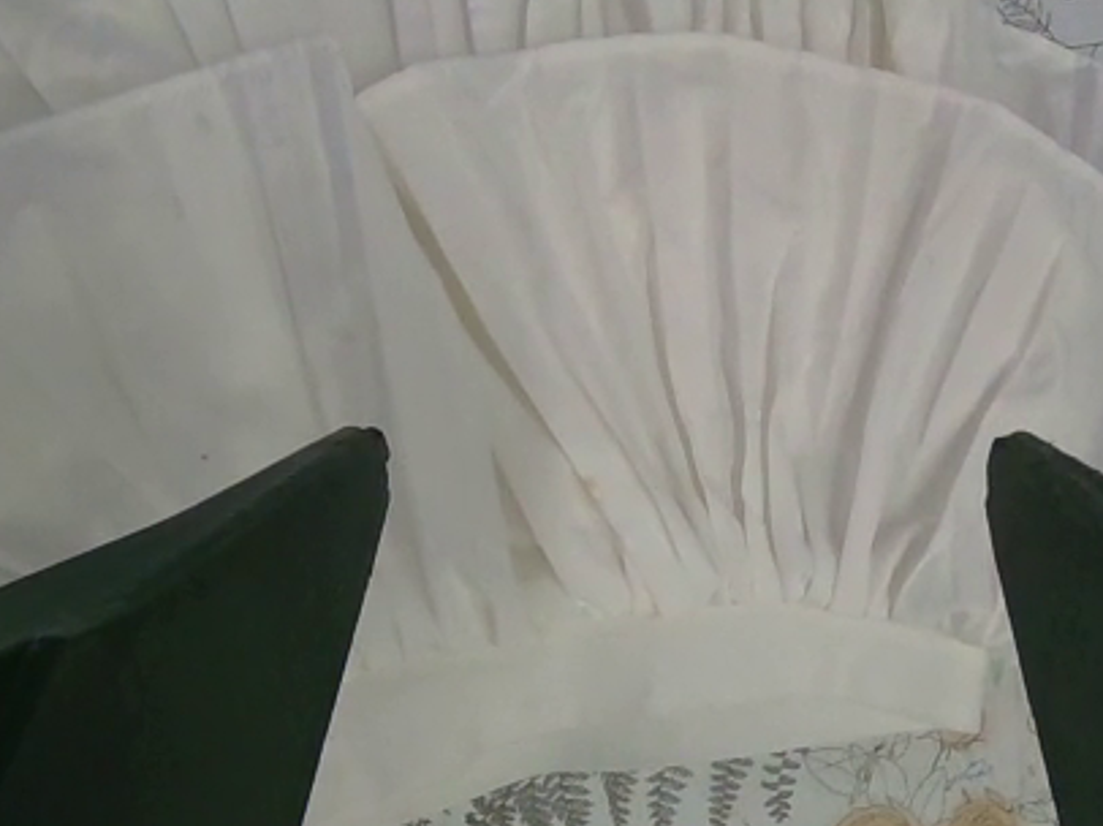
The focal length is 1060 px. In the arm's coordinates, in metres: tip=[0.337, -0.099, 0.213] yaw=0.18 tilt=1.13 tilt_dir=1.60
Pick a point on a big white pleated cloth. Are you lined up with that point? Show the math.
Big white pleated cloth: pixel (691, 232)
Going straight down, the gripper lands at: (517, 506)
Gap right in the picture ≈ 0.051 m
Gap up in the picture ≈ 0.087 m
Picture right, in the arm's axes = (cos(yaw), sin(yaw)) = (cos(0.18), sin(0.18)) = (0.984, 0.179)
Picture up, in the arm's axes = (-sin(yaw), cos(yaw)) = (-0.179, 0.984)
Move = gap right * picture right + gap up * picture up = 0.051 * (0.984, 0.179) + 0.087 * (-0.179, 0.984) = (0.035, 0.095) m
Target = tip + move = (0.337, -0.099) + (0.035, 0.095) = (0.372, -0.004) m
Distance to move = sqrt(0.035^2 + 0.095^2) = 0.101 m
Lined up (within 0.02 m)? 0.101 >= 0.02, so no
